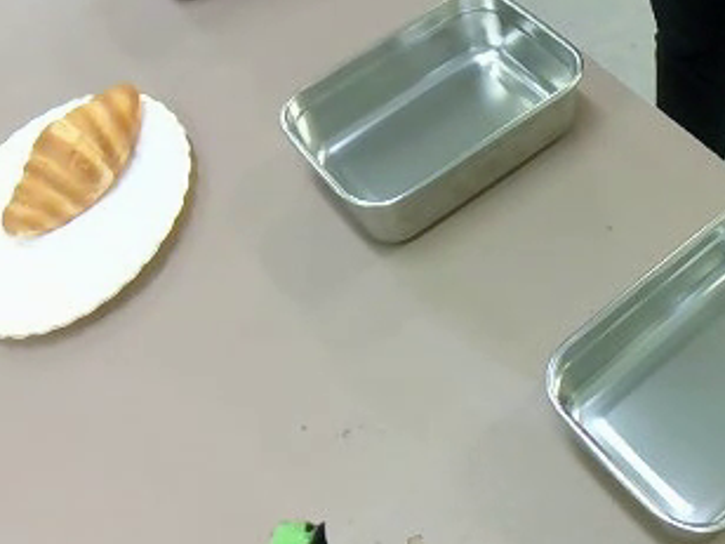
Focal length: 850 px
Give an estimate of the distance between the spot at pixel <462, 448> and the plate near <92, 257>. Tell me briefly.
Roughly 306mm.
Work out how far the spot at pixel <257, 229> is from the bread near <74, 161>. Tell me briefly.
Close to 157mm.
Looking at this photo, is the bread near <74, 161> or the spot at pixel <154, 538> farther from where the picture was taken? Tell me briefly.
Looks like the bread near <74, 161>.
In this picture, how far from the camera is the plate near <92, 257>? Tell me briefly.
Somewhere near 602mm.
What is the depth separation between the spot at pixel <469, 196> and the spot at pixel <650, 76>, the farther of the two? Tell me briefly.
Something like 1213mm.
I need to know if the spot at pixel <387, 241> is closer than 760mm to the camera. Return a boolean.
True
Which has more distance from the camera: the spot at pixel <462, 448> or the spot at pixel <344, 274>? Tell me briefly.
It's the spot at pixel <344, 274>.
